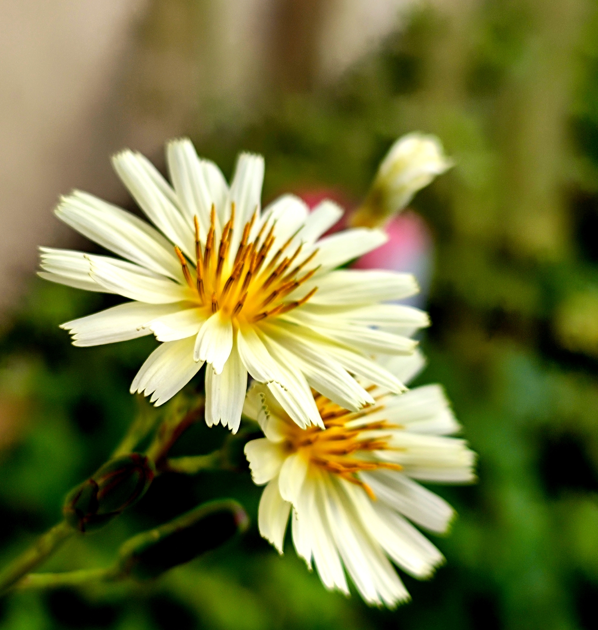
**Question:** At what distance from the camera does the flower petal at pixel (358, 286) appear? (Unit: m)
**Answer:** 0.055 m

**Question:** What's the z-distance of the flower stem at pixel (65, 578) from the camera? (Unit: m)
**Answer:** 0.054 m

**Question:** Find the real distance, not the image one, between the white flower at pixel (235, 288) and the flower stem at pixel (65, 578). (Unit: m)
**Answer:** 0.020 m

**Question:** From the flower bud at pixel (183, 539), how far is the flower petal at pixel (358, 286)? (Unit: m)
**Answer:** 0.019 m

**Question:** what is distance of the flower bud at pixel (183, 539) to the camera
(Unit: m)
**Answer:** 0.055 m

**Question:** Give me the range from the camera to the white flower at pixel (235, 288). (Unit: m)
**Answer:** 0.053 m

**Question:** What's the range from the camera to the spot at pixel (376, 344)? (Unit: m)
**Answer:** 0.051 m

